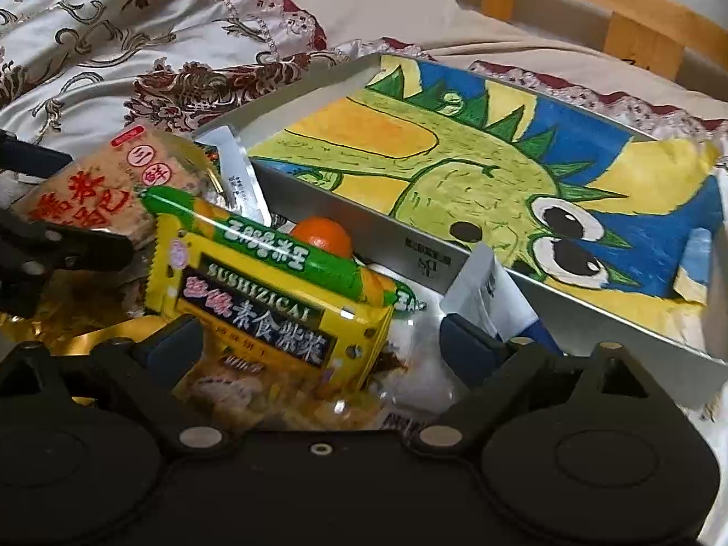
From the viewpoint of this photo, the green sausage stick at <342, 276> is 0.165 meters away.
